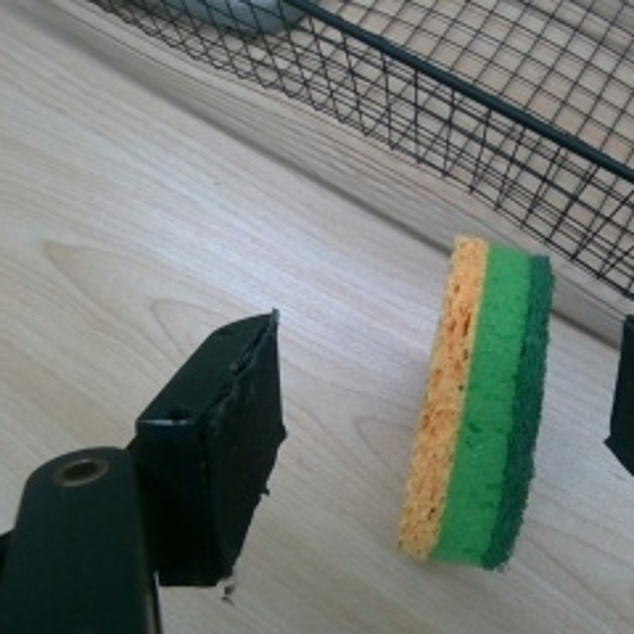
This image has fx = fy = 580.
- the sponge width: 0.024 metres
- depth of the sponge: 0.122 metres
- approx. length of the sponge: 0.073 metres
